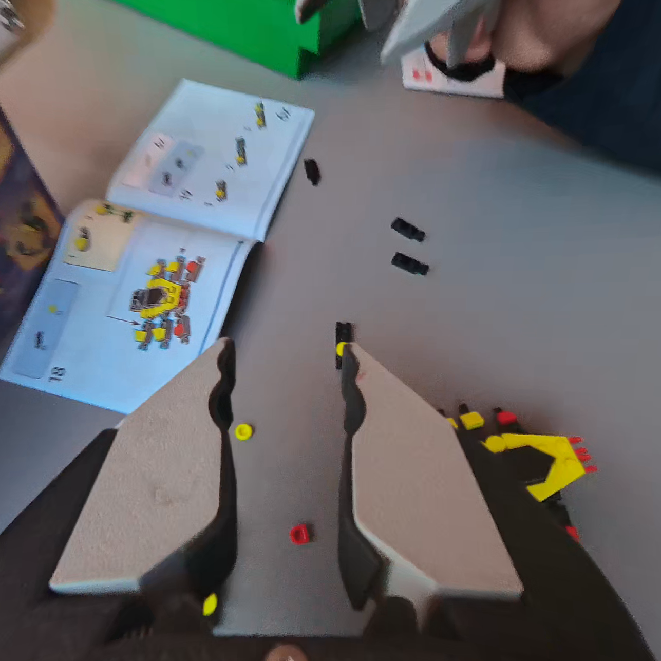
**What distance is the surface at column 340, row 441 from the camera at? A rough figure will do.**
Roughly 8 inches

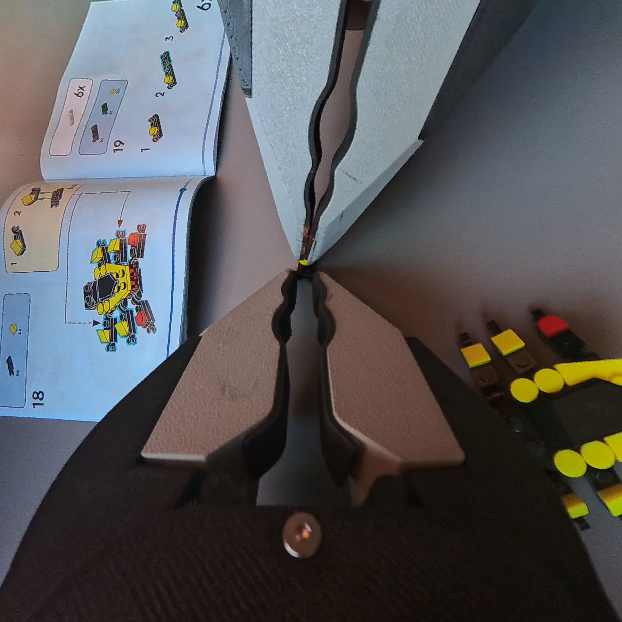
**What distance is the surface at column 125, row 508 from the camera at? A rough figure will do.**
Roughly 2 inches

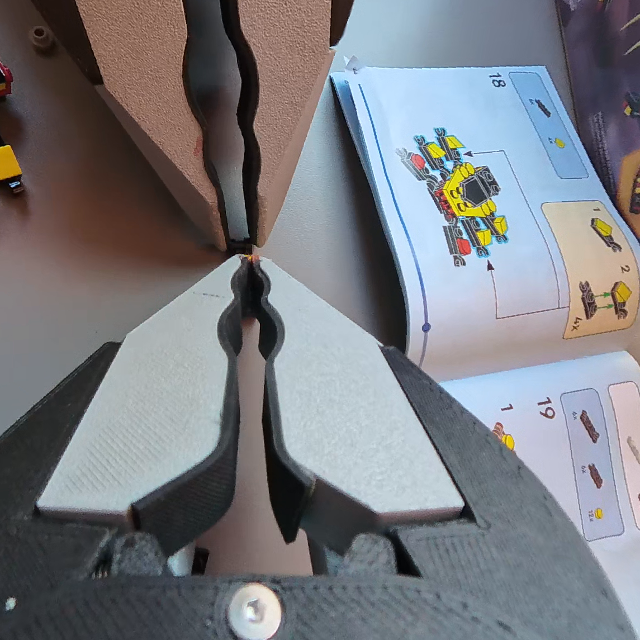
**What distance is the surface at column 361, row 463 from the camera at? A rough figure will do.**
Roughly 3 inches

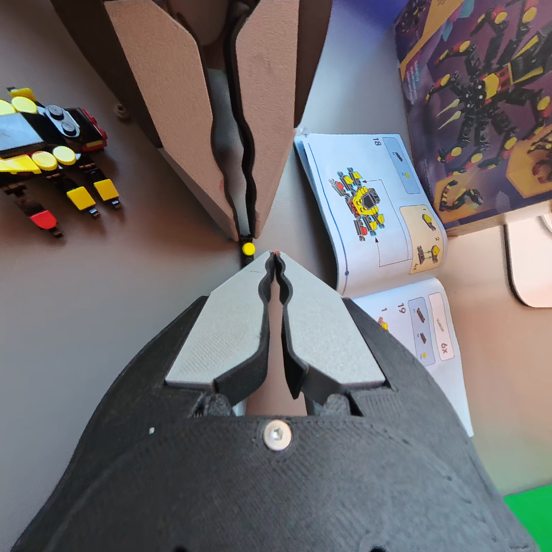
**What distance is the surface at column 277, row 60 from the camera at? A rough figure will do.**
Roughly 4 inches

